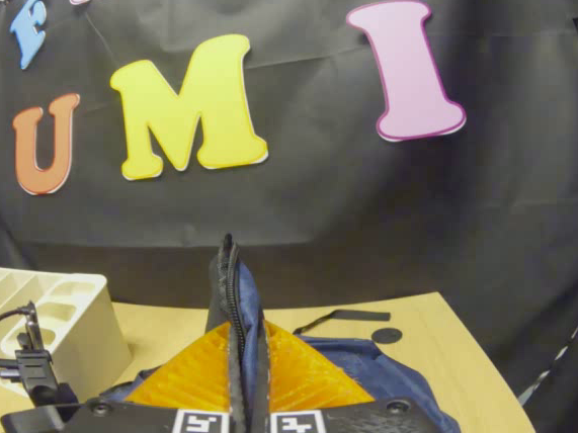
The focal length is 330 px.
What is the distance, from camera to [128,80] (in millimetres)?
667

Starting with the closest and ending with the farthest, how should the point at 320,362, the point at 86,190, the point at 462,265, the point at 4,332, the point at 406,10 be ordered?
the point at 320,362
the point at 4,332
the point at 406,10
the point at 462,265
the point at 86,190

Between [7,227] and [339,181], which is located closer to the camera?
[339,181]

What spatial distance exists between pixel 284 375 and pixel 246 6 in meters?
0.764

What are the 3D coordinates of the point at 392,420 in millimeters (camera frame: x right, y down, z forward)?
(29, 59, 67)

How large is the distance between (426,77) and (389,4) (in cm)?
18.4

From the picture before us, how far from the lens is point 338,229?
2.027 ft

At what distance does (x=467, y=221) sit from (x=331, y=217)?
26.7 centimetres

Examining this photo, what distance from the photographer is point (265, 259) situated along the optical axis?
65.9cm

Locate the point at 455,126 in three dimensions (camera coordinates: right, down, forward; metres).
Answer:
(0.289, -0.168, 0.501)

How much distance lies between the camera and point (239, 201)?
648mm

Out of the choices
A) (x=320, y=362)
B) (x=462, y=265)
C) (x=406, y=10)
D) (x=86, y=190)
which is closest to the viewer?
(x=320, y=362)

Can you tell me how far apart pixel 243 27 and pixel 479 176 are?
22.69 inches

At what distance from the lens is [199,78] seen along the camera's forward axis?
627 mm

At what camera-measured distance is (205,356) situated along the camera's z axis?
10.9 cm

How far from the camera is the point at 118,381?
434mm

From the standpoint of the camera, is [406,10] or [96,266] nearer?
[406,10]

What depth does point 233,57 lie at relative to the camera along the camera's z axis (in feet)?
1.983

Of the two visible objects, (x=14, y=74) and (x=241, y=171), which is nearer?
(x=241, y=171)

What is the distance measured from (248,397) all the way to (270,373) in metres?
0.014

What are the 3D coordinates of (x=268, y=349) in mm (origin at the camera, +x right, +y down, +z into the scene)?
(-6, 58, 118)

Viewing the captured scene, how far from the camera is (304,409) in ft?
0.261

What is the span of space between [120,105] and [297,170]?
469 mm
